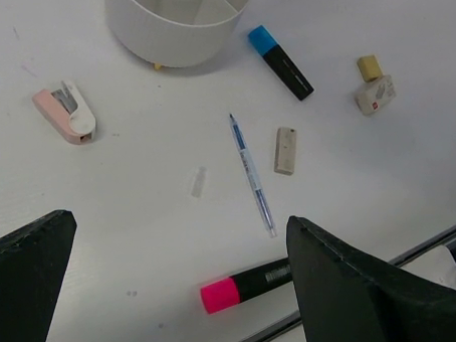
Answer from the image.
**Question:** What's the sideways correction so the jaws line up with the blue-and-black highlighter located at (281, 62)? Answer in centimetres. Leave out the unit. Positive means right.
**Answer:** 11.0

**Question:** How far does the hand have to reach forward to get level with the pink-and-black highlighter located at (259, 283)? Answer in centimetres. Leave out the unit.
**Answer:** 8.7

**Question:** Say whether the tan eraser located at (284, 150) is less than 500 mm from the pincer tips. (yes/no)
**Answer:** Yes.

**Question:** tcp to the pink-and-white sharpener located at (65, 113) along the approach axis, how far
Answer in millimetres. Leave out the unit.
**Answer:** 206

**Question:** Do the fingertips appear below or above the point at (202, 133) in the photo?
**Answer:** Below.

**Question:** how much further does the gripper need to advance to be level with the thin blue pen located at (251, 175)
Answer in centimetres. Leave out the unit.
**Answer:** 19.8

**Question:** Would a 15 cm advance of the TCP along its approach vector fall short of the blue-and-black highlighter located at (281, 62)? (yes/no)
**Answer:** Yes.

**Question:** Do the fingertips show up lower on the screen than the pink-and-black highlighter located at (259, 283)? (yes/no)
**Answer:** No.

